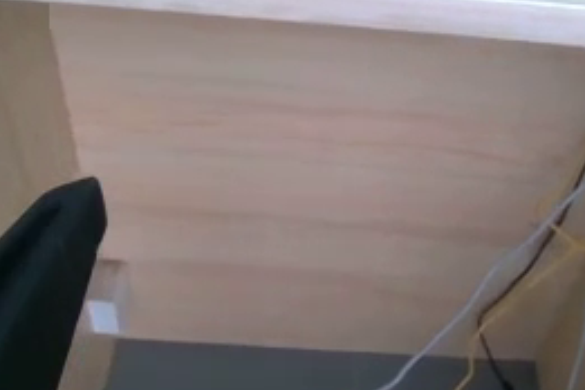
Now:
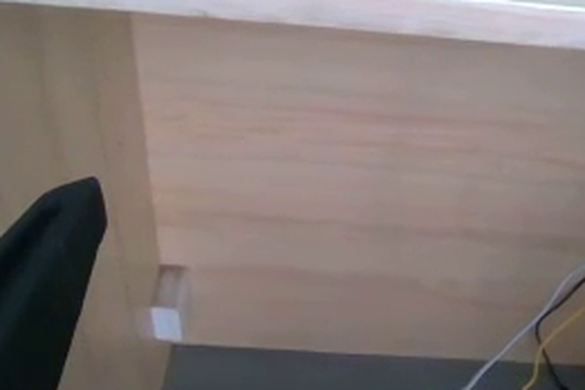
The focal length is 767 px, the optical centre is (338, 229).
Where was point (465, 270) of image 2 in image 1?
[401, 264]
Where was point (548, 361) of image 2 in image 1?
[490, 357]
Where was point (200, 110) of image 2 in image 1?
[124, 104]
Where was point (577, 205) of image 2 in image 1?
[507, 199]
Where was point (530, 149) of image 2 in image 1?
[455, 142]
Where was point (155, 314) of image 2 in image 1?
[92, 308]
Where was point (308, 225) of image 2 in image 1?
[241, 219]
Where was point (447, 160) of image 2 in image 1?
[373, 153]
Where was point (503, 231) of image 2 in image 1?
[436, 226]
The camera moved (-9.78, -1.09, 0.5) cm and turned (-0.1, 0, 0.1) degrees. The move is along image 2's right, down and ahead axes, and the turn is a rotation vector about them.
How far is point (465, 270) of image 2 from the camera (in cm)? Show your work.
In image 1: (401, 264)
Lens distortion: small
Without the rotation = (401, 264) rotated by (0.1, 0, -0.1) degrees = (401, 263)
Shift in x = 401 - 465 = -64 px
Pixels from centre = 401 - 338 = 63 px
Depth = (focal length * move right - pixels from centre * move ahead) / shift = (767 * (-9.78) - 63 * 0.5) / (-64) = (-7501.26 - 31.5) / (-64) = -7532.76 / (-64) = 117.7 cm
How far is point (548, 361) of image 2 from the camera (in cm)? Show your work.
In image 1: (490, 357)
Lens distortion: small
Without the rotation = (490, 357) rotated by (0.1, 0, -0.1) degrees = (490, 355)
Shift in x = 490 - 548 = -58 px
Pixels from centre = 490 - 338 = 152 px
Depth = (focal length * move right - pixels from centre * move ahead) / shift = (767 * (-9.78) - 152 * 0.5) / (-58) = (-7501.26 - 76) / (-58) = -7577.26 / (-58) = 130.6 cm
